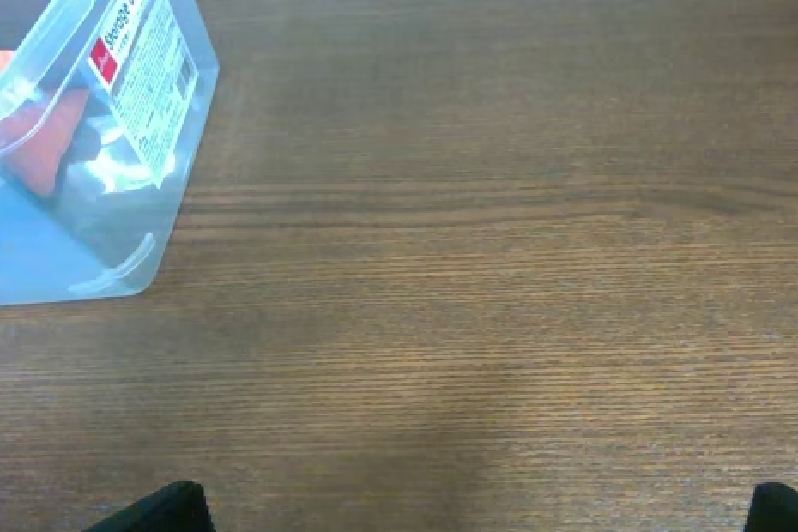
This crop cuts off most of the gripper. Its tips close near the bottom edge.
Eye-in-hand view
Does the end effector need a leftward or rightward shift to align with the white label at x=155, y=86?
left

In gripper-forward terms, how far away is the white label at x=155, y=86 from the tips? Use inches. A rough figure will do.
about 7 in

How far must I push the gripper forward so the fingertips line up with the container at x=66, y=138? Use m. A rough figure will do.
about 0.12 m

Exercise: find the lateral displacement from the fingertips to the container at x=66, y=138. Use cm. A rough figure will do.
14 cm to the left

